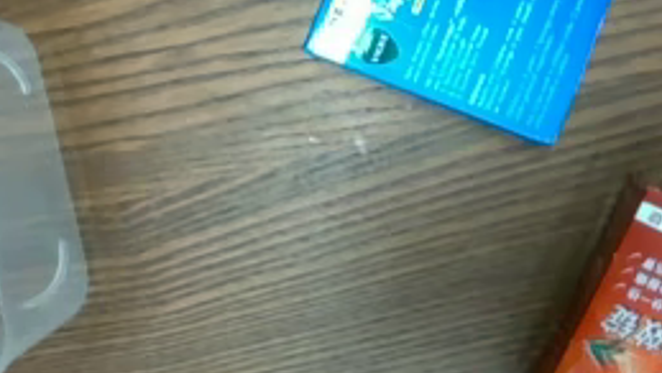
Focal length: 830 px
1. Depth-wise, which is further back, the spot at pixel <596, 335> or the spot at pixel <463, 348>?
The spot at pixel <463, 348>, I'd say.
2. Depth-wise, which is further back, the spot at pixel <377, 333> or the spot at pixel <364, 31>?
The spot at pixel <377, 333>, I'd say.
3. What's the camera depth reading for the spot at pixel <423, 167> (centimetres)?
The spot at pixel <423, 167> sits about 28.5 centimeters away.
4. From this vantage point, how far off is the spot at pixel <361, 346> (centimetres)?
About 29.5 centimeters.
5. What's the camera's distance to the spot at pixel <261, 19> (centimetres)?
Roughly 28.7 centimeters.
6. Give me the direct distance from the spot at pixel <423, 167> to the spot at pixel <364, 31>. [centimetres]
5.6 centimeters or so.
